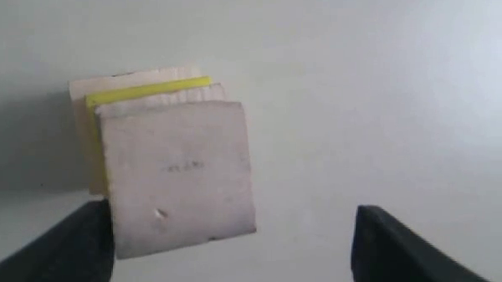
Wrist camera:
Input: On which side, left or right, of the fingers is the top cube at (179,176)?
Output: left
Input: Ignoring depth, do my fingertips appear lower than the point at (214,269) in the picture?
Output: no
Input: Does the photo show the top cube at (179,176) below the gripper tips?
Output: no
